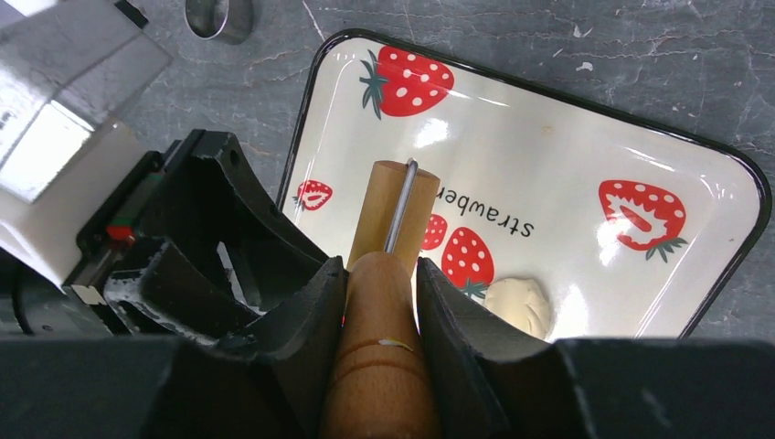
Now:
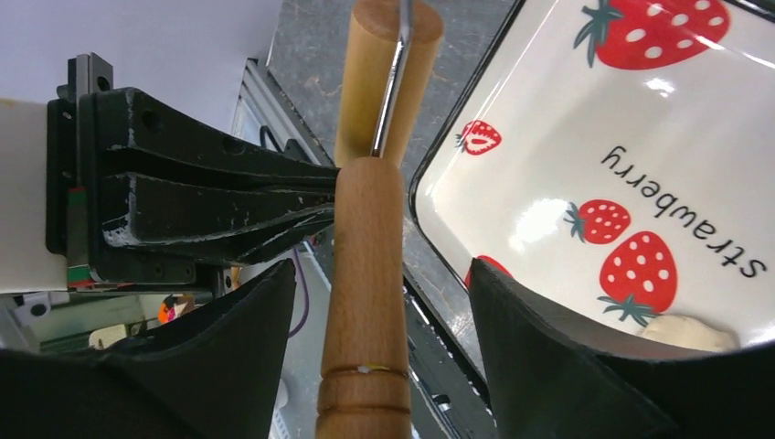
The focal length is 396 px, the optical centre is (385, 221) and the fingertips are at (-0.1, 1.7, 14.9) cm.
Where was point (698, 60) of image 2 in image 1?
[445, 102]
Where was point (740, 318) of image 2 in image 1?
[533, 265]
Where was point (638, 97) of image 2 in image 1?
[419, 134]
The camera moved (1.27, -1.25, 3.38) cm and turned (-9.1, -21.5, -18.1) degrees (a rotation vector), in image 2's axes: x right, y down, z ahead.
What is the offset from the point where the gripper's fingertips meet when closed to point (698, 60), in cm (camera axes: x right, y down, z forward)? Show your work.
Match in image 1: (445, 102)
Lens distortion: small, but the point shifts too little to triangulate reliably
Estimated depth ≈ 22.9 cm
Right of the camera ≈ 18.3 cm
Down from the camera ≈ -9.4 cm
Offset = (right, down, depth) − fingertips = (18.3, -9.4, 22.9) − (-0.1, 1.7, 14.9) = (18.4, -11.1, 8.0) cm
Between the fingers? no
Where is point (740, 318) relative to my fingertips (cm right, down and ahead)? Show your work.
Match in image 1: (533, 265)
Lens distortion: small
Without the rotation = (533, 265) rotated by (9.1, 21.5, 18.1) degrees = (716, 286)
Shift in y = 286 − 318 = -32 px
Pixels from centre = 286 − 221 = 65 px
Depth = (focal length × move down − pixels from centre × move ahead) / shift = (396 × (-1.25) − 65 × 3.38) / (-32) = (-495 − 219.7) / (-32) = -714.7 / (-32) = 22.3 cm
Right of the camera ≈ 20.2 cm
Down from the camera ≈ 5.6 cm
Offset = (right, down, depth) − fingertips = (20.2, 5.6, 22.3) − (-0.1, 1.7, 14.9) = (20.3, 3.9, 7.4) cm
Between the fingers? no
